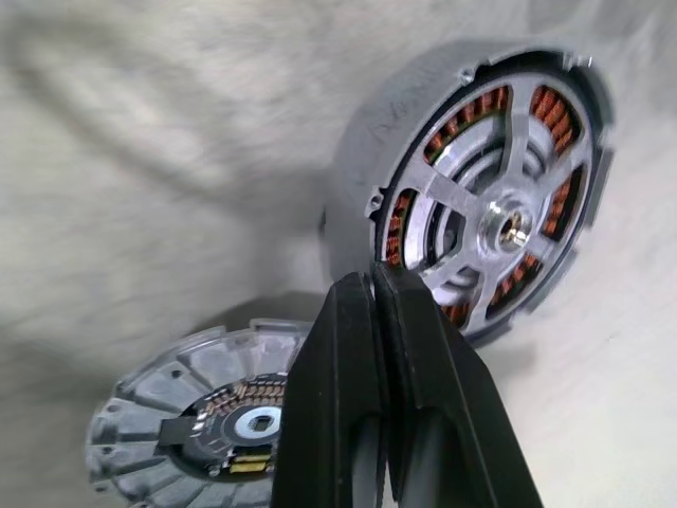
The surface at (493, 256) closer than the surface at (386, 229)? Return a boolean.
False
how far is it the surface at (493, 256) to the spoked rotor at (498, 227)
Reply in plain English.
Estimated: 1.2 cm.
How far back from the lens is the spoked rotor at (498, 227)? Reply in plain English.
The spoked rotor at (498, 227) sits about 12.4 cm away.
From this vantage point, how far off is the surface at (360, 111)? Reply in plain English.
About 12.1 cm.
Where along the depth axis is the surface at (53, 352), counting from the camera? Reply in plain English.
11.0 cm from the camera.
Let me know the depth of the surface at (233, 145). Reply in plain English.
About 10.9 cm.
